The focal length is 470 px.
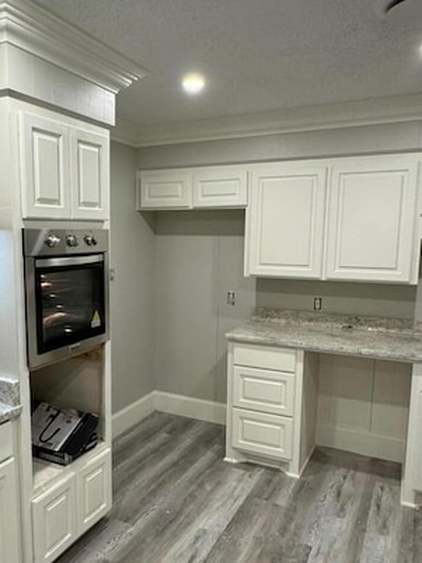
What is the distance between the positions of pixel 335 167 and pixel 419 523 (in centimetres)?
226

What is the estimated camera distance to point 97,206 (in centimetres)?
229

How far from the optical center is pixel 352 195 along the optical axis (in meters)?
3.28

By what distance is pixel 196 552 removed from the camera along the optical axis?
245cm

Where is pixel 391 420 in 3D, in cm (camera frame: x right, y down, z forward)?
(130, 104, 363)

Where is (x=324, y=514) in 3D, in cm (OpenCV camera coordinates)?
(66, 141, 289)

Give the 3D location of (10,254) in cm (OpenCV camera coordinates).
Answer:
(-82, -11, 182)

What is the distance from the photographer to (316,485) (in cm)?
322

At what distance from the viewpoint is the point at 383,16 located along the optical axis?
1948mm

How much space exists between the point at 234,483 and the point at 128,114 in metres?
2.64

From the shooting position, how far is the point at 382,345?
3.19 metres

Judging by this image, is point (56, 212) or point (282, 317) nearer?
point (56, 212)

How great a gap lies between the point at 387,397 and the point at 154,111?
2.65m

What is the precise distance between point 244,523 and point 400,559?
0.81 meters

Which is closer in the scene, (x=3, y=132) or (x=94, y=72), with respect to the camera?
(x=3, y=132)

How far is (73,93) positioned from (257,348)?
6.55 ft

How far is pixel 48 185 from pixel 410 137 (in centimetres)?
232

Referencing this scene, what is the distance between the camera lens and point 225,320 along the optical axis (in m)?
4.08

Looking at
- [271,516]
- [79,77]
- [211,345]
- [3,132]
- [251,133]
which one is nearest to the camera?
[3,132]

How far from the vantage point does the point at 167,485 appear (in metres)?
3.09

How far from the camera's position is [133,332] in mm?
4008

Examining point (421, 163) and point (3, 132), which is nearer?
point (3, 132)

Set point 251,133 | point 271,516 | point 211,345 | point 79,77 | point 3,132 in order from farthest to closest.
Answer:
1. point 211,345
2. point 251,133
3. point 271,516
4. point 79,77
5. point 3,132
